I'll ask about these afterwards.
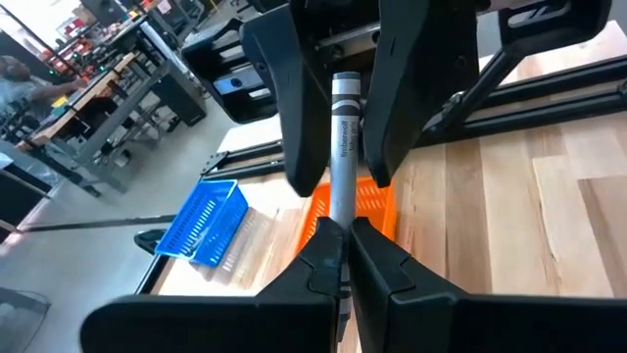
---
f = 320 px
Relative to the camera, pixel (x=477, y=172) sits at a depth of 0.40 meters.
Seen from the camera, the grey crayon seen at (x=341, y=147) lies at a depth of 0.10 meters.
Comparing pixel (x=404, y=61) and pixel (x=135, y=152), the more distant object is pixel (x=135, y=152).
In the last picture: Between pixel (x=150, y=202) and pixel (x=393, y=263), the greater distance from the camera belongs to pixel (x=150, y=202).
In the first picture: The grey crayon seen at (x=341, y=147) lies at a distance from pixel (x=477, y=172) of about 0.36 meters.
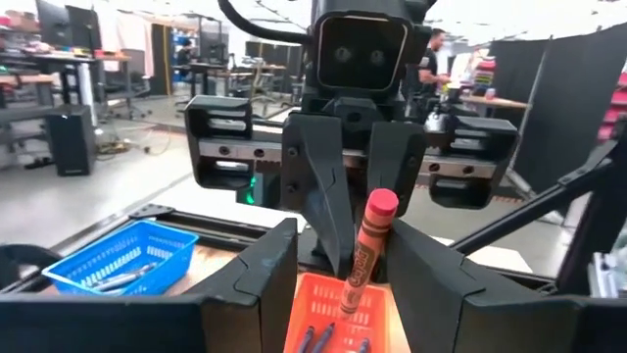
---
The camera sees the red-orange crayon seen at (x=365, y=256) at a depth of 0.11 meters.
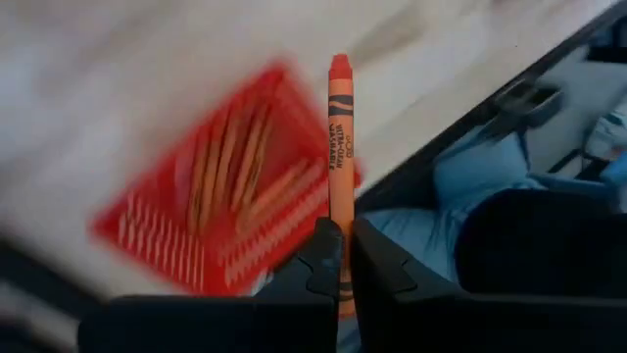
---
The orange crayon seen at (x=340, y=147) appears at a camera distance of 0.10 meters.
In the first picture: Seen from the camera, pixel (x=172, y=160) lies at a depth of 3.14 meters.
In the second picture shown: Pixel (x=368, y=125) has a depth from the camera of 0.17 meters.
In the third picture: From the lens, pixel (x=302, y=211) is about 0.27 meters away.
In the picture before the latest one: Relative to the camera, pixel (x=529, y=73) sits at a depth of 3.69 meters.
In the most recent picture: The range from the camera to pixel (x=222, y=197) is 0.26 meters.
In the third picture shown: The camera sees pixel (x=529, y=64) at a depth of 0.36 meters.
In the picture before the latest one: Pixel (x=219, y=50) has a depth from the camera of 4.94 meters.
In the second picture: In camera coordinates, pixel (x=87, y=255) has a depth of 0.42 meters.
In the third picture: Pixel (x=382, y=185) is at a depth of 0.34 meters.
